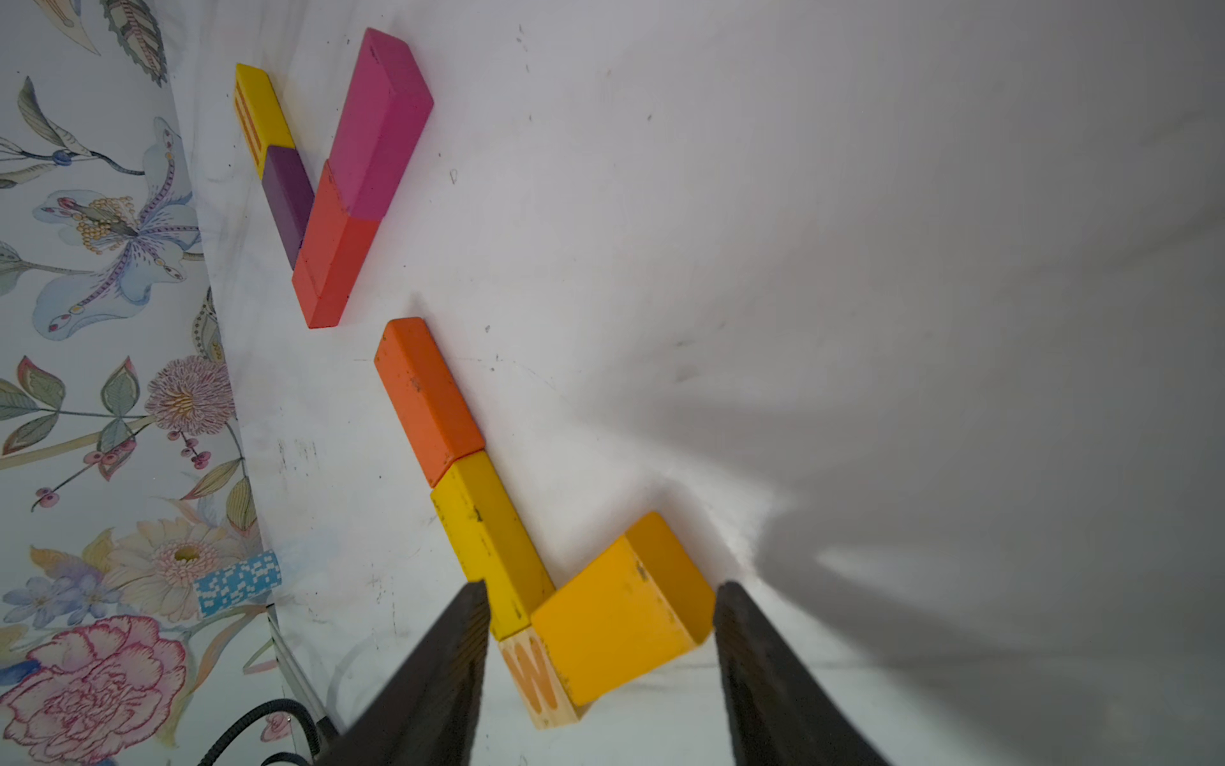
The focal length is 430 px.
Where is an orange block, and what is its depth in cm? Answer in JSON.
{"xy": [428, 398], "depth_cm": 16.1}
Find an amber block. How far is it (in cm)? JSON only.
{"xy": [617, 617], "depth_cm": 11.3}
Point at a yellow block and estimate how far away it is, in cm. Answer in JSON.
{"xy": [490, 537], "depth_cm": 14.8}
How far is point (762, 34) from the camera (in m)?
0.081
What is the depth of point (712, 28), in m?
0.087
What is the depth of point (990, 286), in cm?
6.7
